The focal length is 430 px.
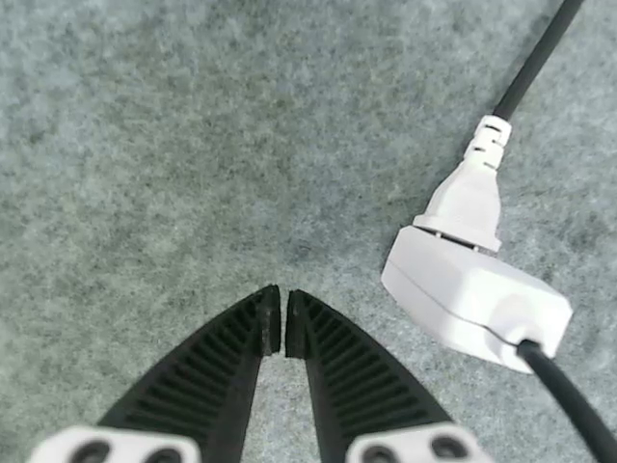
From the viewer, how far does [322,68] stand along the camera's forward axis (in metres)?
0.129

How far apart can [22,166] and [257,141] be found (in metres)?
0.067

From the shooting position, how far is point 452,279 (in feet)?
0.320

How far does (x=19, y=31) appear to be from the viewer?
11.8 centimetres

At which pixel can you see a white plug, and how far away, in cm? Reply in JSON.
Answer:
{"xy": [469, 197], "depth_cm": 13.0}

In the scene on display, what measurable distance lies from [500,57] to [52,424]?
182 mm

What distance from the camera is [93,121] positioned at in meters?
0.125

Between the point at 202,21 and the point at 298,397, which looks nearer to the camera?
the point at 202,21

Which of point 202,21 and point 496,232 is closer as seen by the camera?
point 202,21

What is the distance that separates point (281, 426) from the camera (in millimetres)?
148

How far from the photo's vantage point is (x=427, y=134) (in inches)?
5.36

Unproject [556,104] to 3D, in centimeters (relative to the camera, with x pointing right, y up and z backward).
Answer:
(7.6, 4.1, -14.0)

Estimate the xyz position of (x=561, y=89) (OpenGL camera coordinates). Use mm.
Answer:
(77, 45, -139)

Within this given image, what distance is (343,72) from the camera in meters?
0.130

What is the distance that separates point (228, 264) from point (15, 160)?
0.067 meters

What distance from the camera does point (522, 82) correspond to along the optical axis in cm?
13.2

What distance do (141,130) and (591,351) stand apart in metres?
0.168
